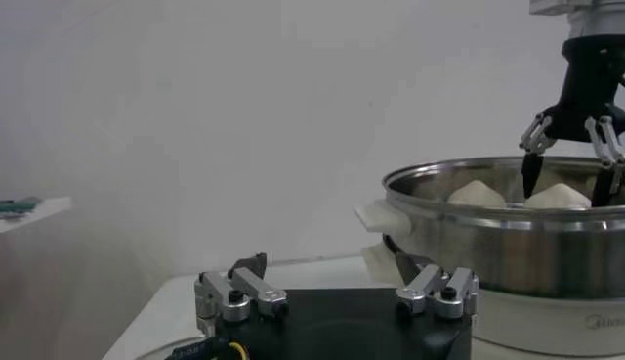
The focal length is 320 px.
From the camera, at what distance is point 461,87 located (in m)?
0.66

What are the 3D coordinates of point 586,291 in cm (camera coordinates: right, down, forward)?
(20.9, 8.3, 24.5)

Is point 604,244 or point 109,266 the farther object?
point 109,266

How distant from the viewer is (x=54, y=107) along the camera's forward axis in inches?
24.60

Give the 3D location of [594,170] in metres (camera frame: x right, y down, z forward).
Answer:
(0.365, -0.016, 0.416)

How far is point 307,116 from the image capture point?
2.155 feet

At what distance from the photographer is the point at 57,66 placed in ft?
2.00

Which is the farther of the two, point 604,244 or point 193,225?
point 193,225

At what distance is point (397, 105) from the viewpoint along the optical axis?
2.173 ft

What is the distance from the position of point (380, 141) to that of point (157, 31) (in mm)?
486

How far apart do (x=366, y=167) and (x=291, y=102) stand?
20.8cm

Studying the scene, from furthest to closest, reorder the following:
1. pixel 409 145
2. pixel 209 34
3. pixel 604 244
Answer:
pixel 409 145 → pixel 209 34 → pixel 604 244

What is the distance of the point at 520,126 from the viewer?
2.253 feet

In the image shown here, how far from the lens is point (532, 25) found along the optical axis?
2.121ft

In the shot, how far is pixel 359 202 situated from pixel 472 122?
11.53 inches

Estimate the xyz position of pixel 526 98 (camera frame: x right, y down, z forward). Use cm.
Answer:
(44.9, -17.9, 67.5)

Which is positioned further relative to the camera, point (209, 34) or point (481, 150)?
point (481, 150)

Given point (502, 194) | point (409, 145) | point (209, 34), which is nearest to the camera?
point (502, 194)

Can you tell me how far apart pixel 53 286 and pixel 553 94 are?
116.1 centimetres

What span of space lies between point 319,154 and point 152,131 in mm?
342

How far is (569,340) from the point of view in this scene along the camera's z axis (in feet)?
0.86

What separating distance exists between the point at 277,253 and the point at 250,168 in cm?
19.9

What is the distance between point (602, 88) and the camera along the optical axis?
35.1cm
